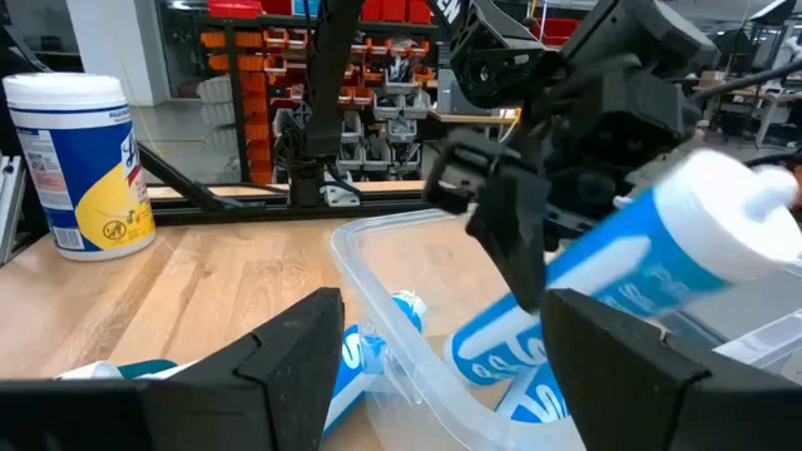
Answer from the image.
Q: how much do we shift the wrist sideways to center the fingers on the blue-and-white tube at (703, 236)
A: right 3.9in
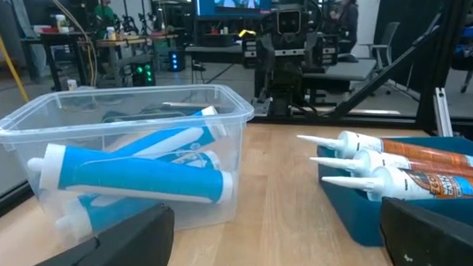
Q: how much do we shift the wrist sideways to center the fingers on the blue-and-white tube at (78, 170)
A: left 7.1in
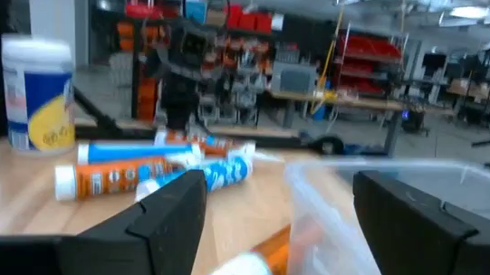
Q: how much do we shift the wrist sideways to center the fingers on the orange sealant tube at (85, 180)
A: left 10.1in
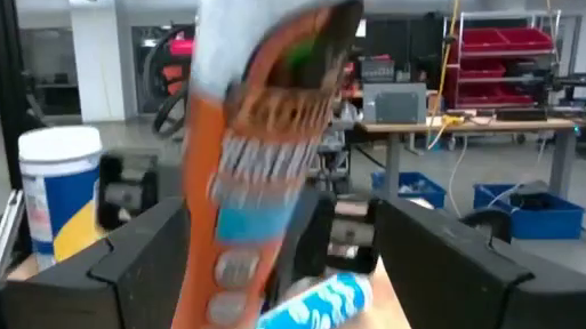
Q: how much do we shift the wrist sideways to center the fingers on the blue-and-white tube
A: right 1.9in
